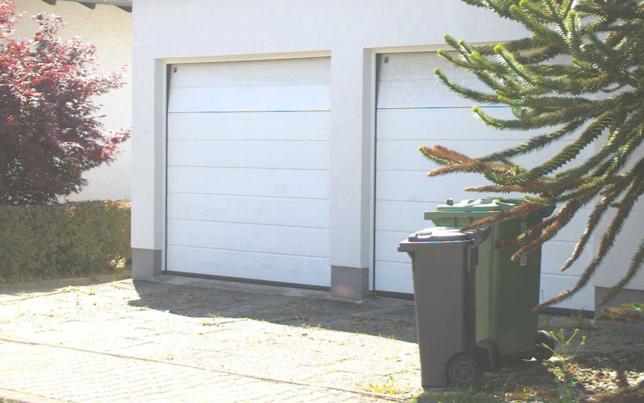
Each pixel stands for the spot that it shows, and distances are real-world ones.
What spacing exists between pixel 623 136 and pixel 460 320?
1.95m

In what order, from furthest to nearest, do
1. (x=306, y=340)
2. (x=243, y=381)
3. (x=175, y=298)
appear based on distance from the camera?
(x=175, y=298)
(x=306, y=340)
(x=243, y=381)

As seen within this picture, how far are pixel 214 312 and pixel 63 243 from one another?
454cm

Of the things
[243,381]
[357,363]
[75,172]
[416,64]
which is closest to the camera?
[243,381]

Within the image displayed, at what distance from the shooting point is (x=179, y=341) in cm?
1070

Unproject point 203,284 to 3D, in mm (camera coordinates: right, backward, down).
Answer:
(-1153, -14014, 798)

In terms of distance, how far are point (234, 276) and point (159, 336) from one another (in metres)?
3.00

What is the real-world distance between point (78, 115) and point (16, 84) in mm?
1551

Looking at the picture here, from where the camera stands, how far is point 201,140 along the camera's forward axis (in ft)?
46.4

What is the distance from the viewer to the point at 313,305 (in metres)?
12.5

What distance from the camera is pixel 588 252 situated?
30.3ft

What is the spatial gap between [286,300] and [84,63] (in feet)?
21.0

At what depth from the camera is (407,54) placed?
1236 cm

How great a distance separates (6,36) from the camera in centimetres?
1649

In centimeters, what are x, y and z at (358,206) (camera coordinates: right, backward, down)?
(32, -1264, 4)

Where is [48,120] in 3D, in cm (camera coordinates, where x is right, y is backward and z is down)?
(-327, -1718, -96)

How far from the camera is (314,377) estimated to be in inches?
370

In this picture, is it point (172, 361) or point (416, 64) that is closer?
point (172, 361)

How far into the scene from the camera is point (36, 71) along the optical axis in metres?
17.1

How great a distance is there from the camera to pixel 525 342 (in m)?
9.30

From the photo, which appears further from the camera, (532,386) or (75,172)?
(75,172)

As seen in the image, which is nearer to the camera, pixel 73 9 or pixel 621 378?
pixel 621 378

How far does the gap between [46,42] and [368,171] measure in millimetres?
6230
